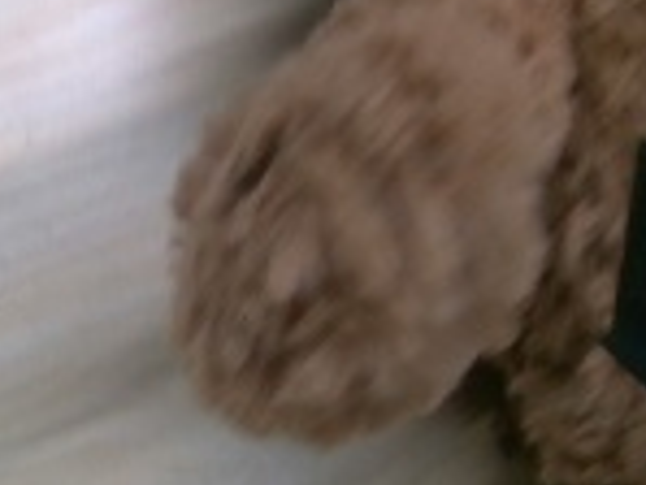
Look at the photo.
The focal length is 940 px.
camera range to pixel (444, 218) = 0.123 m
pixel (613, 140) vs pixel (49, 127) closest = pixel (613, 140)
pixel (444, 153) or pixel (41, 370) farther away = pixel (41, 370)
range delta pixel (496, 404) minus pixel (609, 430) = 0.037 m
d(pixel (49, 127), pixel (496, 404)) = 0.116 m
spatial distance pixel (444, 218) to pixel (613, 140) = 0.047 m
